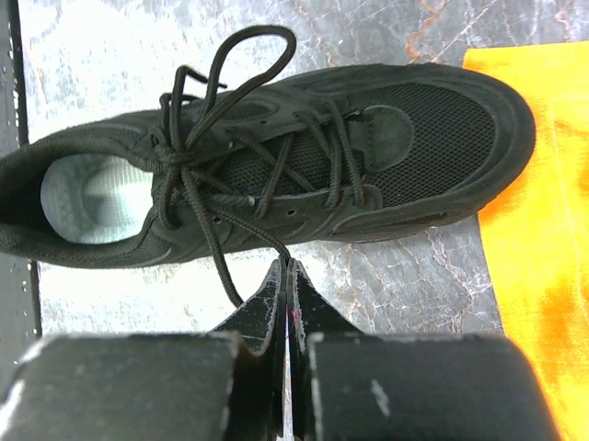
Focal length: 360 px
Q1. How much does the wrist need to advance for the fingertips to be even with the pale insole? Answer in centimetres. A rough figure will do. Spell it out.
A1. Seven centimetres.

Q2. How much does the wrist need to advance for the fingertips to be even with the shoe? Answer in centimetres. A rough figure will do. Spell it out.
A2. Five centimetres.

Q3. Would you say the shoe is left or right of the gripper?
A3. Right.

